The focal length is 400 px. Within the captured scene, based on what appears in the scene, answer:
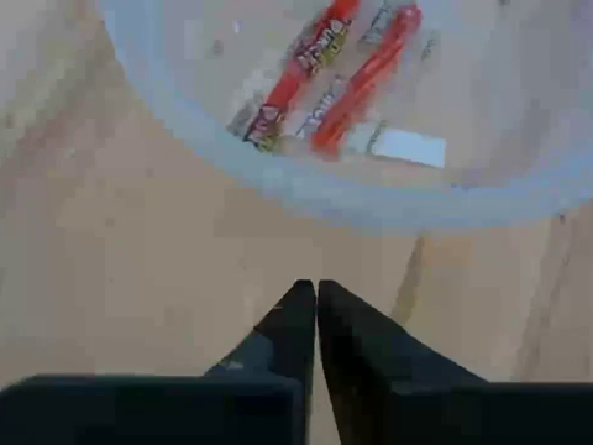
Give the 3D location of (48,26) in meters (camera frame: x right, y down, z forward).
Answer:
(-0.121, -0.096, 0.185)

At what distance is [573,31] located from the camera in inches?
7.49

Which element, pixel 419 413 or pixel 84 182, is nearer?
pixel 419 413

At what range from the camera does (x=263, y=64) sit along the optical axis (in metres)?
0.182

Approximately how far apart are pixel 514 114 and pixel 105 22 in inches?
7.56

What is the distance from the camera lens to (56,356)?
14.1 centimetres

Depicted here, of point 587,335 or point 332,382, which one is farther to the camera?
point 587,335

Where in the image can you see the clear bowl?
(387,203)

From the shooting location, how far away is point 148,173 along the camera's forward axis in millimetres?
164

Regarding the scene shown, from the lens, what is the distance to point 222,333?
14.6cm

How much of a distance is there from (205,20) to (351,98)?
0.266ft

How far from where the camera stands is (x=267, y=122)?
0.173 m

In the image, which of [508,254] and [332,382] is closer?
[332,382]

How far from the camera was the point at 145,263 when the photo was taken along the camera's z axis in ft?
0.501

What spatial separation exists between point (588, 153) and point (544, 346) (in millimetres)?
82

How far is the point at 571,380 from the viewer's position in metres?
0.146

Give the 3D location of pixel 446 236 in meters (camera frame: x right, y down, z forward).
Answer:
(0.058, 0.006, 0.160)

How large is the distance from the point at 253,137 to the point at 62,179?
0.083 meters
